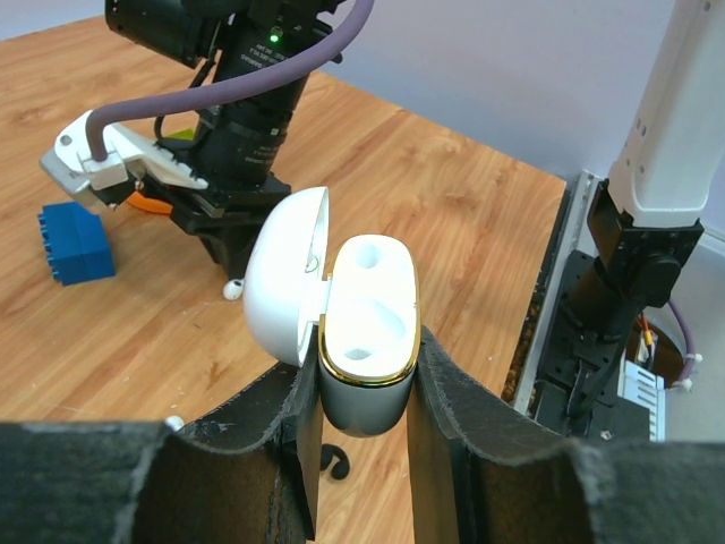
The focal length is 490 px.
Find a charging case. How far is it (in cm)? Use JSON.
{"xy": [356, 300], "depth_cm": 11.6}
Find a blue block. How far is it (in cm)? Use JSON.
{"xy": [73, 231], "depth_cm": 38.2}
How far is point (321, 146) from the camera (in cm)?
60.3
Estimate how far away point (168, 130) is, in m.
0.55
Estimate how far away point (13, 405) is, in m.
0.31
